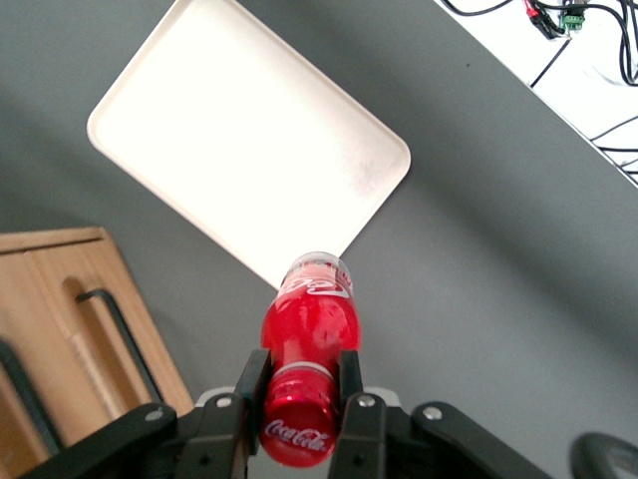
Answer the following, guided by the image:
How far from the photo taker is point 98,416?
14.75 inches

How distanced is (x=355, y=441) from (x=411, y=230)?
0.48 metres

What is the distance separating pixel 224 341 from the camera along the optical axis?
0.55 m

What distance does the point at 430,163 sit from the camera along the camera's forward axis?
1.769 ft

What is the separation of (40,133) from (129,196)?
0.14 m

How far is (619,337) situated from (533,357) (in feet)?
0.44

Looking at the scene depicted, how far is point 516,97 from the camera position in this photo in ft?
1.75

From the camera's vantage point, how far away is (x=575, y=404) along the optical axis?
57.7 cm

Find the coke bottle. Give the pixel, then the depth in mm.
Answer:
[309,339], 151 mm

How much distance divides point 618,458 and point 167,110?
0.61 m

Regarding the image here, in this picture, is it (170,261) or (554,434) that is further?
(554,434)

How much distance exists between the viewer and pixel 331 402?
0.12 metres

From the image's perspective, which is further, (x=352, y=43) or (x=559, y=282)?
(x=559, y=282)

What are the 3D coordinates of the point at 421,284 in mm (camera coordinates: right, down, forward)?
(140, 65, 554)

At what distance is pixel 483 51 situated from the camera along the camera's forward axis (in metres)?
0.53

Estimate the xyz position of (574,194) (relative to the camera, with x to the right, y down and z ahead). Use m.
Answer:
(0.362, -0.066, 0.549)

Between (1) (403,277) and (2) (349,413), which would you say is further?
(1) (403,277)

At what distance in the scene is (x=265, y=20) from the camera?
516 mm
